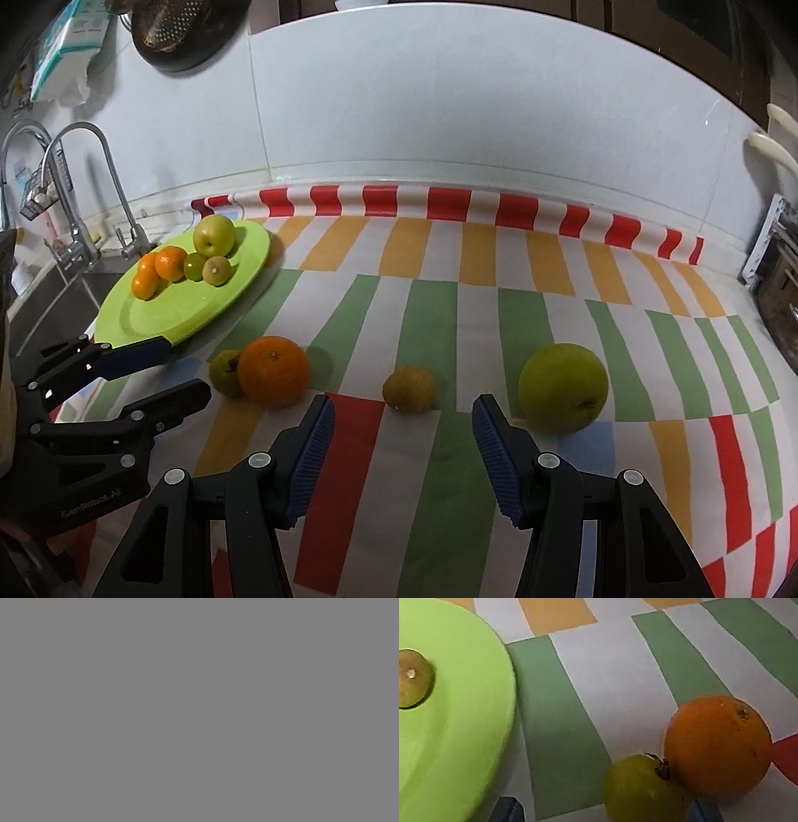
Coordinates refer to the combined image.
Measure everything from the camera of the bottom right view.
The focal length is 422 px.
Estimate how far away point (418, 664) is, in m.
0.185
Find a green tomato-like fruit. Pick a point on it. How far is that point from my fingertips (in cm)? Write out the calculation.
Where the fingertips would meet: at (604, 810), depth ≈ 13.1 cm
Green tomato-like fruit: at (642, 796), depth ≈ 13.6 cm
Ahead = object depth - fingertip depth = 13.6 - 13.1 = 0.5 cm
Right of the fingertips ≈ 1.3 cm
Down from the fingertips ≈ -0.3 cm
Total distance = sqrt(ahead^2 + right^2 + down^2) = sqrt(0.5^2 + 1.3^2 + (-0.3)^2) = 1.4 cm
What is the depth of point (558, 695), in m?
0.201
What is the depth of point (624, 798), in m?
0.137
